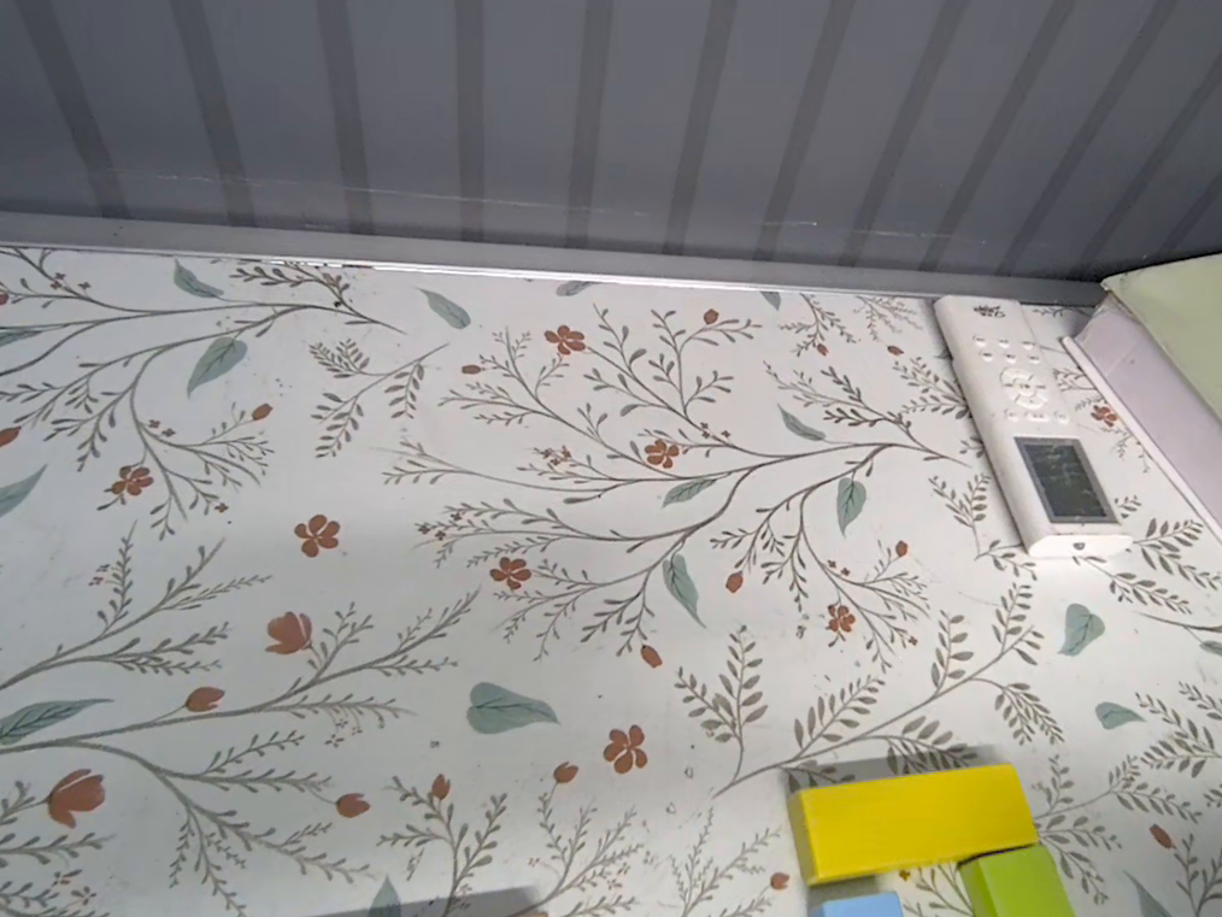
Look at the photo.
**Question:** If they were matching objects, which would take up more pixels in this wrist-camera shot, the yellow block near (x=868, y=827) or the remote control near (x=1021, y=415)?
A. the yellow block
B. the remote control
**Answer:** A

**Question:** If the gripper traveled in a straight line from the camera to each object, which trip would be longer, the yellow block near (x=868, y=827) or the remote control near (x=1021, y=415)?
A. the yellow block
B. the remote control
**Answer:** B

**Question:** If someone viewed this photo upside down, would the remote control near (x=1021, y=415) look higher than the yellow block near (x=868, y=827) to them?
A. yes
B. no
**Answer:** B

